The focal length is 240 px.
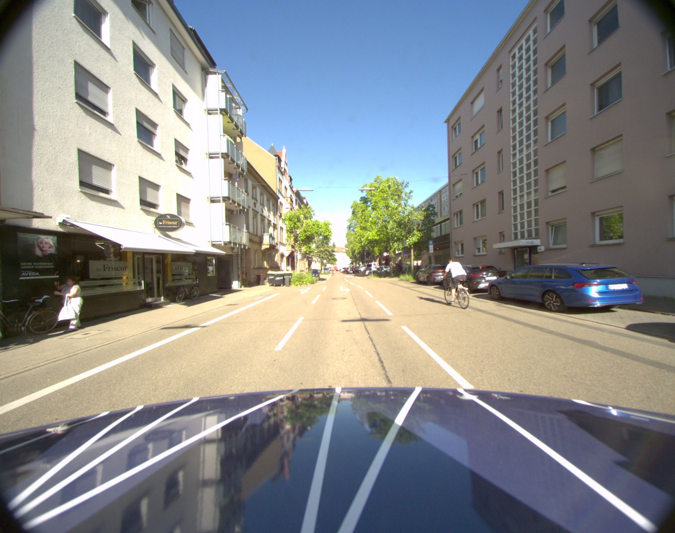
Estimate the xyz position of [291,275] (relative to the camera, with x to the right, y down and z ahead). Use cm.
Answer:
(-448, 61, 2235)

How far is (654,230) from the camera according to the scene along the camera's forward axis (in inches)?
322

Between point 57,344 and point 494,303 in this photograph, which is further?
point 494,303

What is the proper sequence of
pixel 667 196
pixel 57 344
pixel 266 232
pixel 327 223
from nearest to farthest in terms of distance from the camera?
pixel 57 344 < pixel 667 196 < pixel 327 223 < pixel 266 232

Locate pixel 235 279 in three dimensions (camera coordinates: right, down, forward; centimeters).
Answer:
(-827, 85, 1896)

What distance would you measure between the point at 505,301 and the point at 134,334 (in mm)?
13525

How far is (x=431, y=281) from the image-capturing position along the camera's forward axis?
17.3 m

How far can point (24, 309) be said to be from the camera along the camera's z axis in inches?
240

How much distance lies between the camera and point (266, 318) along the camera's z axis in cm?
829

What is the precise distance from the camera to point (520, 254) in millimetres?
15088

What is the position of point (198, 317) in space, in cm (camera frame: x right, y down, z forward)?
(-546, 186, 918)

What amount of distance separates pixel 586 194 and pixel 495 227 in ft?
20.7

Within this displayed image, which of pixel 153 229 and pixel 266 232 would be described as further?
pixel 266 232

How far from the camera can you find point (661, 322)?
6119mm

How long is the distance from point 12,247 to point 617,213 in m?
19.7

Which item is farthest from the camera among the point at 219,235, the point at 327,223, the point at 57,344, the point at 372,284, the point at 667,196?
the point at 327,223

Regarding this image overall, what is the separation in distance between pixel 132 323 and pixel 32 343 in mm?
2179

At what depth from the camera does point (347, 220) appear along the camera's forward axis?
7126 cm

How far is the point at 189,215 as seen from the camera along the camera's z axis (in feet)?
43.2

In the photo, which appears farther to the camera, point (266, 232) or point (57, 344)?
point (266, 232)

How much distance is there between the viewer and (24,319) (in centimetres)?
609

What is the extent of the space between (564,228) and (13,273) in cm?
2049

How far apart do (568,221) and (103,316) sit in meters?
19.6
